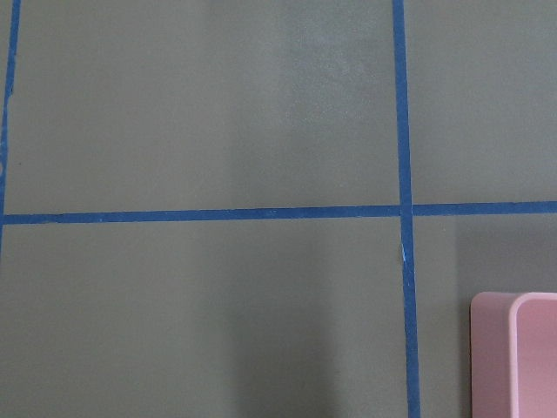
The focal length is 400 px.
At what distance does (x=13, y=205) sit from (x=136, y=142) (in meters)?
0.145

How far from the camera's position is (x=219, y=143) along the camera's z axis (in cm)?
38.7

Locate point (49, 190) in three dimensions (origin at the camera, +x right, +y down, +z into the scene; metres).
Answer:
(-0.233, -0.018, 0.407)

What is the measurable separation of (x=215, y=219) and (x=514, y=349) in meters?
0.256

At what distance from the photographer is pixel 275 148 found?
0.379m

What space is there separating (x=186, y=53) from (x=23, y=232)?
0.244 meters

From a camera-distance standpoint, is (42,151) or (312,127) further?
(42,151)

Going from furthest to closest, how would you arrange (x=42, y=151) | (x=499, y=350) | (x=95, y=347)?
(x=42, y=151), (x=95, y=347), (x=499, y=350)

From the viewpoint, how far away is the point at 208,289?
1.227 ft

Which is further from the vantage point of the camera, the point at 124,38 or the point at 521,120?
the point at 124,38

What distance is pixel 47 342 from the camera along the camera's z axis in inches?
15.36

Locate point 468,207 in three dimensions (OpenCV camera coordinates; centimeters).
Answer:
(16.4, 0.0, 35.0)

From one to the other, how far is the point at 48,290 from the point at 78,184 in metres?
0.109

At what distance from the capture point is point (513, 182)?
1.138 ft

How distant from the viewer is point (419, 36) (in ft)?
1.219

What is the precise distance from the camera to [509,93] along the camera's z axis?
355 millimetres

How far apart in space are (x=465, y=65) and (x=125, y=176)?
1.101ft

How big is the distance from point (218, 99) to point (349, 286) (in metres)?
0.217

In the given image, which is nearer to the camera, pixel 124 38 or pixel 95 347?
pixel 95 347

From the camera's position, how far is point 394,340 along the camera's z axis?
1.138ft

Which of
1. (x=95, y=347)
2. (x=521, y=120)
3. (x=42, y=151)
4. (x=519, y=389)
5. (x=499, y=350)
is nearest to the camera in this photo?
(x=499, y=350)

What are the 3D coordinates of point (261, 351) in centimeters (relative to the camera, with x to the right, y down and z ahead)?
(-1.6, 12.9, 36.2)

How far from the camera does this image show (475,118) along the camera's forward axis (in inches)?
14.04
